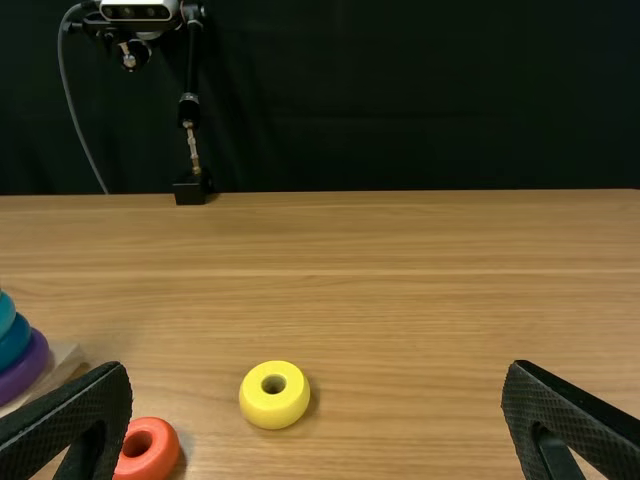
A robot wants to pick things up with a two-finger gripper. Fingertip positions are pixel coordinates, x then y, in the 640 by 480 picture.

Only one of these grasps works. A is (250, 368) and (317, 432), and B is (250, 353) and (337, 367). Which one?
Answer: A

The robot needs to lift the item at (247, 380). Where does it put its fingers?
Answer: [[226, 410], [325, 393]]

